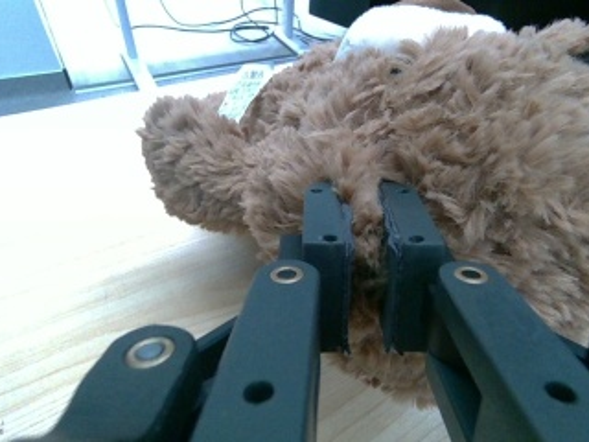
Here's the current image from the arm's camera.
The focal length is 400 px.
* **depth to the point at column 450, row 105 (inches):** 4.0
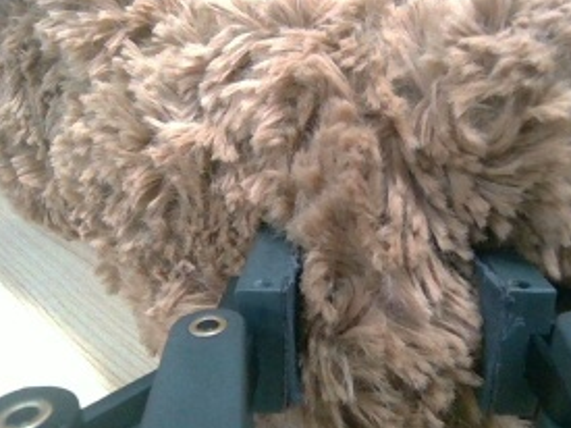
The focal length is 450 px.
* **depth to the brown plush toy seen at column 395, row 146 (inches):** 3.1
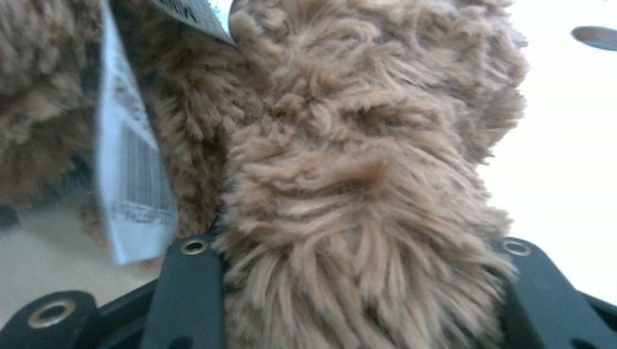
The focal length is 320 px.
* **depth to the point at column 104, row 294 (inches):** 5.7
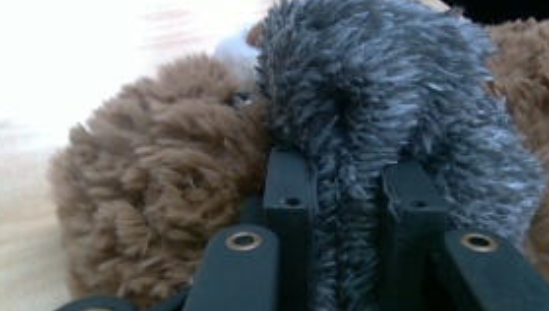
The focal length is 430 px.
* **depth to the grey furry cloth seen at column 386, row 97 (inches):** 3.8
